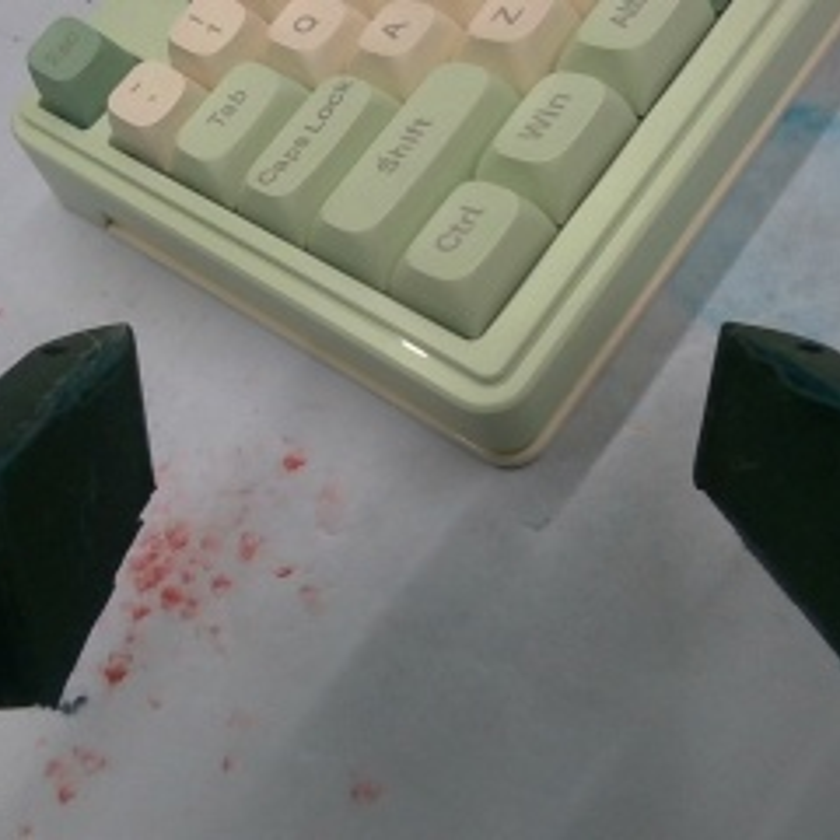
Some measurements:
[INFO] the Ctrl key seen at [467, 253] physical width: 2 cm
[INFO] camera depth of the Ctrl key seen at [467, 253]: 11 cm
